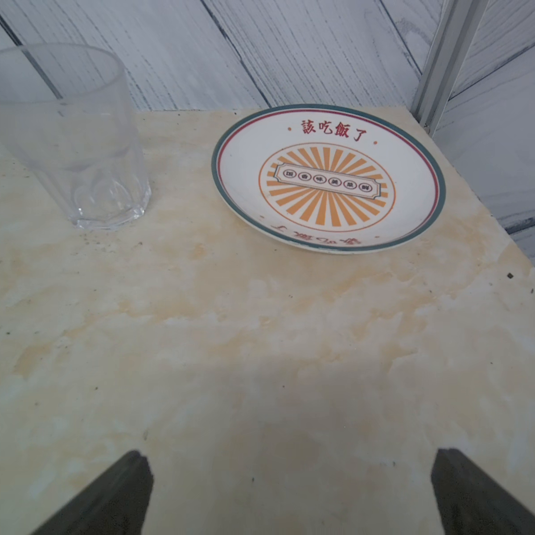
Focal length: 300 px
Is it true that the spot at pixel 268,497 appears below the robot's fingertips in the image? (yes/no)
yes
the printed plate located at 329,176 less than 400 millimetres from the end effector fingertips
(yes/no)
yes
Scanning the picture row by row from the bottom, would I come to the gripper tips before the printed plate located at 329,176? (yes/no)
yes
